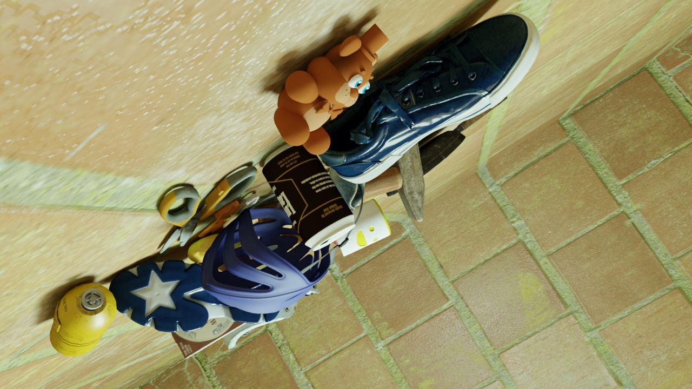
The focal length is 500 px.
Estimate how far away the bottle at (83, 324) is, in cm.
68.1
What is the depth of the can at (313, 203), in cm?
62.9
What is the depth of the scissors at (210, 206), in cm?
65.1
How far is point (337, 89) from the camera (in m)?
0.426
